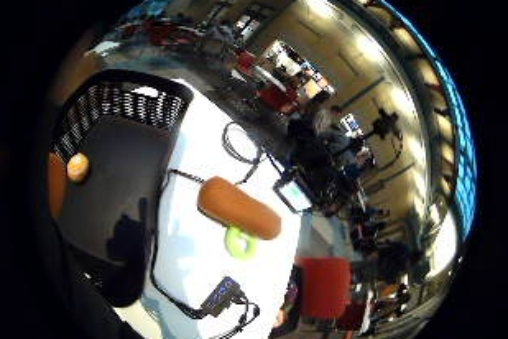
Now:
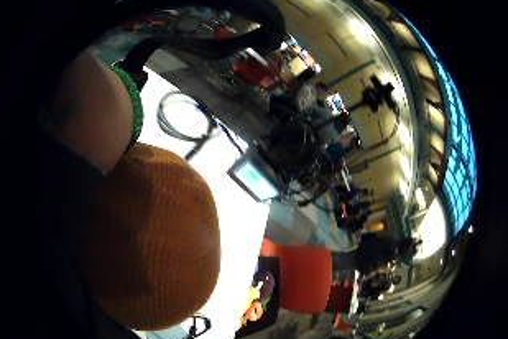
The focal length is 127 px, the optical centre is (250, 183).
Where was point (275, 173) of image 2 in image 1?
[311, 190]
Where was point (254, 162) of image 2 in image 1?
[297, 181]
